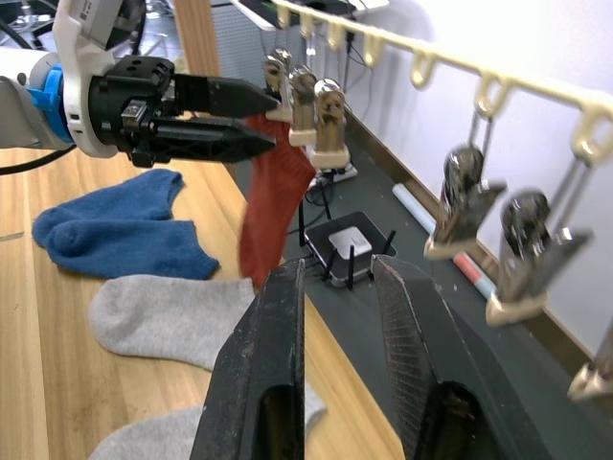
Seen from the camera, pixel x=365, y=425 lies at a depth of 11.9 inches.
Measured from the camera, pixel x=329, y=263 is 44.9 inches away.
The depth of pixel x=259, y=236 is 13.8 inches.
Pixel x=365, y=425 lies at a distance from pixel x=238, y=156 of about 9.3 inches.
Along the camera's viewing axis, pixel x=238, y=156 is 9.1 inches out.
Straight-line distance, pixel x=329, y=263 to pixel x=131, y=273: 31.4 inches.
